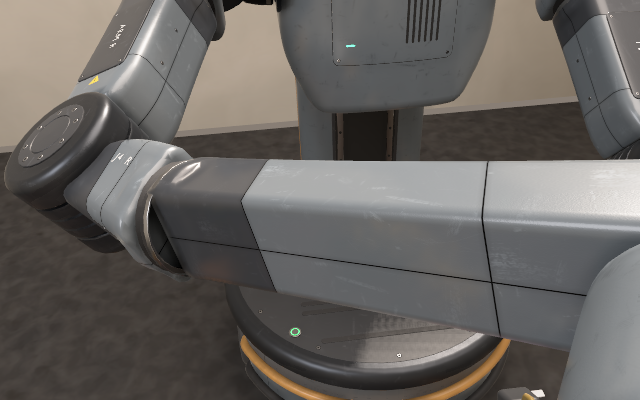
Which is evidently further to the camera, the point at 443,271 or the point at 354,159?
the point at 354,159

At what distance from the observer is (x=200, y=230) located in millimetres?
311

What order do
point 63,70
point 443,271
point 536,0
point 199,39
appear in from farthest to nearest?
point 63,70
point 536,0
point 199,39
point 443,271

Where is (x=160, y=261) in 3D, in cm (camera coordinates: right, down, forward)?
(-10.1, 3.9, 33.5)

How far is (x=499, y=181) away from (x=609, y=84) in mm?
462

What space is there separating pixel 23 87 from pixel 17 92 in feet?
0.105

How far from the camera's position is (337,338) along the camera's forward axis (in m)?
0.896

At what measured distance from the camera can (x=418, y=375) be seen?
84.5cm

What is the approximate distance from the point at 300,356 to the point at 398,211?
0.701m

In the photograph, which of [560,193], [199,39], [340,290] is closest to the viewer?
[560,193]

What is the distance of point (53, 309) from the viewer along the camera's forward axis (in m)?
1.332

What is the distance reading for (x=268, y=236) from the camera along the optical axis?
0.917 ft

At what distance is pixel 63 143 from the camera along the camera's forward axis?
392mm

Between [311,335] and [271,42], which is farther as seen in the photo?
[271,42]

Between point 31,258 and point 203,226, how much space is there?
141.0cm

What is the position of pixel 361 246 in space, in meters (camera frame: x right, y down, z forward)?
(0.019, 0.022, 0.246)

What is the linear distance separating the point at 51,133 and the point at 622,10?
61.4 cm

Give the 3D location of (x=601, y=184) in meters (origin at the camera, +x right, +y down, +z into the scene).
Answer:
(0.106, -0.006, 0.198)

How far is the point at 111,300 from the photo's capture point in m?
1.349

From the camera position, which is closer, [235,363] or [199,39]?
[199,39]

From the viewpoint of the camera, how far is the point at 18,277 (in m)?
1.432

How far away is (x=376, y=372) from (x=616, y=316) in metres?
0.743

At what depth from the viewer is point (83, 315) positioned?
1.311 m
